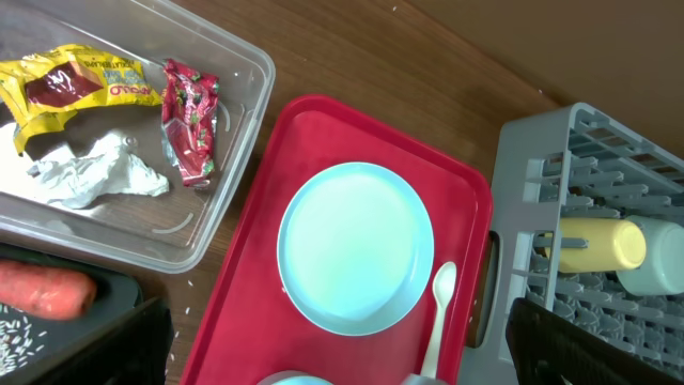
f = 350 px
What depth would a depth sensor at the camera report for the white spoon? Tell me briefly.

Around 42.5 centimeters.

